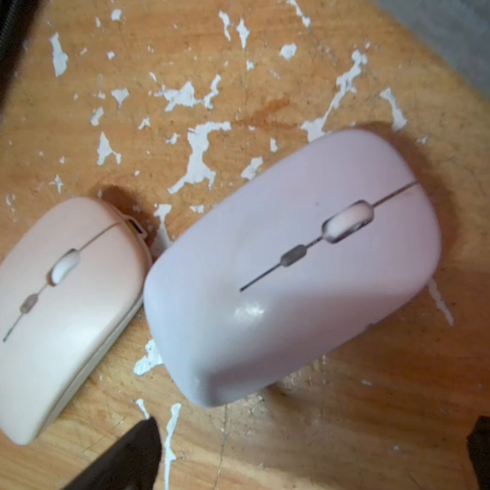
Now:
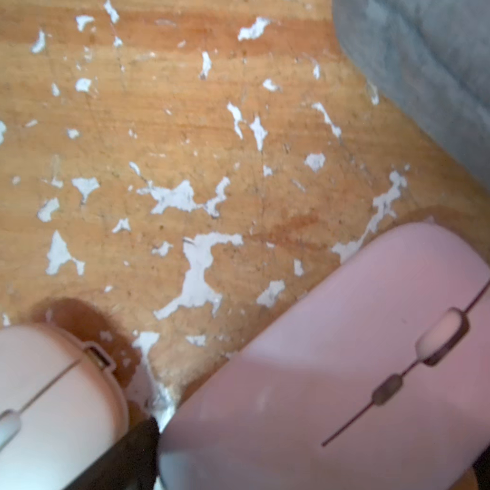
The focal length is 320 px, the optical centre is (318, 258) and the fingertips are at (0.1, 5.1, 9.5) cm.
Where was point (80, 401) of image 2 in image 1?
[118, 249]
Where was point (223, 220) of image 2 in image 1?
[216, 111]
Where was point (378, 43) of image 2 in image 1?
out of view
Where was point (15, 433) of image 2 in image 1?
[77, 263]
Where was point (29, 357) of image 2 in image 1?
[85, 216]
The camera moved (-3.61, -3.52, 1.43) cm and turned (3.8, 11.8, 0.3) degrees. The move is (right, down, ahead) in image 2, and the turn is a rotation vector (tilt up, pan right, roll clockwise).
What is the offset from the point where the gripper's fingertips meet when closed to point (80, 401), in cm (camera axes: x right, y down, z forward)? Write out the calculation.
Match in image 1: (118, 249)
Lens distortion: small
Without the rotation = (118, 249) rotated by (-3.8, -11.8, -0.3) degrees = (11, 272)
Parallax in y = 272 − 401 = -129 px
Pixels from centre = 272 − 258 = 14 px
Depth = (focal length × move down − pixels from centre × move ahead) / parallax = (320 × (-3.52) − 14 × 1.43) / (-129) = (-1126.4 − 20.02) / (-129) = -1146.42 / (-129) = 8.9 cm
Right of the camera ≈ -6.6 cm
Down from the camera ≈ 3.7 cm
Offset = (right, down, depth) − fingertips = (-6.6, 3.7, 8.9) − (0.1, 5.1, 9.5) = (-6.7, -1.4, -0.6) cm
Between the fingers? no
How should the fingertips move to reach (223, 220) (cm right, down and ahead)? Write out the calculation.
Match in image 1: (216, 111)
Lens distortion: small, but non-square pixels can throw off triangulation
Estimated depth ≈ 10.8 cm
Right of the camera = (x − centre x) × depth / focal length = (223 − 318) × 10.8 / 320 = -3.2 cm
Down from the camera = (y − centre y) × depth / focal length = (220 − 258) × 10.8 / 320 = -1.3 cm
Offset = (right, down, depth) − fingertips = (-3.2, -1.3, 10.8) − (0.1, 5.1, 9.5) = (-3.3, -6.4, 1.3) cm
Between the fingers? no
